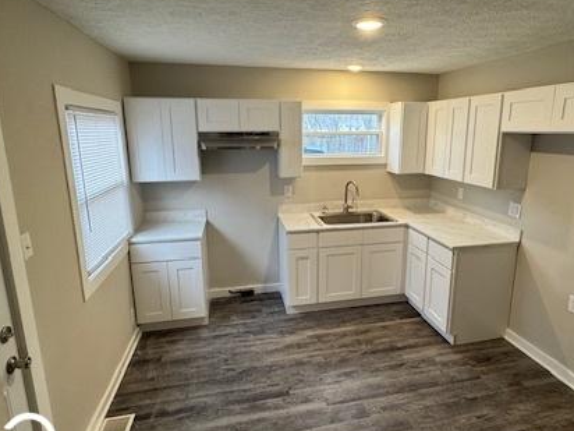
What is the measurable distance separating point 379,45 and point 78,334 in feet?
9.08

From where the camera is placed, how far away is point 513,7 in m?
1.71

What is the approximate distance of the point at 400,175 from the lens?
4027 millimetres

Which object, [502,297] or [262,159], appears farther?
[262,159]

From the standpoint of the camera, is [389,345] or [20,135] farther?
[389,345]

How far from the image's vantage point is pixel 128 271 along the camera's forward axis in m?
3.19

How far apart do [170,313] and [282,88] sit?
2.45 metres

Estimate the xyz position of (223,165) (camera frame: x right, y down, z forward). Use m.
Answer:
(-0.64, -0.53, 3.73)

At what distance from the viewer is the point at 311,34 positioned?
2303mm

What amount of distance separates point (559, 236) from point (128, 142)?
3641mm

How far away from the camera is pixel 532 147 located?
2.62 m

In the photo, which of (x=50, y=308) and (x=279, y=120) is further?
(x=279, y=120)

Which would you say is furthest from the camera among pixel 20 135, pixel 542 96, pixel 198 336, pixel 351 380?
pixel 198 336

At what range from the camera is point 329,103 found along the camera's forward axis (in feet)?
12.2

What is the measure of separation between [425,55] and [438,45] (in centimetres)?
35

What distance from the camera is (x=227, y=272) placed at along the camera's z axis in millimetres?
3999

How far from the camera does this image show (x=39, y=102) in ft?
6.09

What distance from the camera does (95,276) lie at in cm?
241

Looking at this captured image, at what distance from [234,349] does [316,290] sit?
0.94 metres

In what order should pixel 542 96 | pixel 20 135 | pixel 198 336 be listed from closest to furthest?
pixel 20 135, pixel 542 96, pixel 198 336

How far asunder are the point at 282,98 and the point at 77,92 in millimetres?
1917

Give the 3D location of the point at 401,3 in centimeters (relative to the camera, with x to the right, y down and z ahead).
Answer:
(59, -108, 170)

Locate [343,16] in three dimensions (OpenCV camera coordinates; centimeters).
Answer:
(33, -113, 192)
